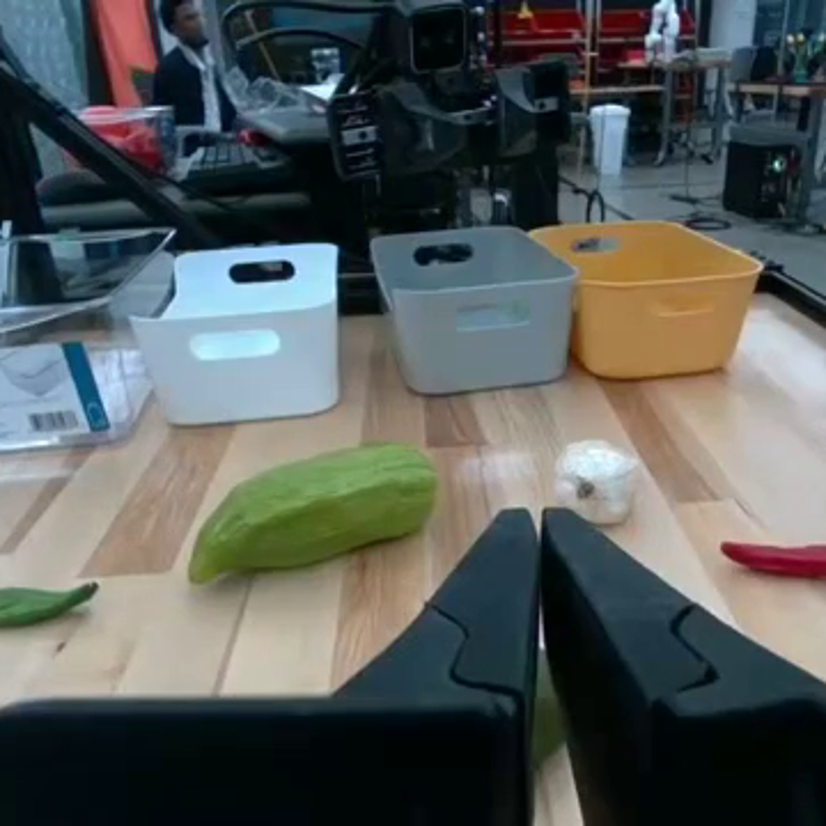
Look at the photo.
Which way should a wrist camera swing, right or left, to re-center its view from the garlic bulb to the dark green pepper seen at [14, 606]?
A) left
B) right
A

If a cloth were dragged sideways across the view toward the right, which would be the final one it met, the red chili seen at [811, 560] or the dark green pepper seen at [14, 606]?
A) the red chili
B) the dark green pepper
A

In this photo, which edge of the red chili seen at [811, 560] faces toward the garlic bulb: left or right?
A) left
B) right
A

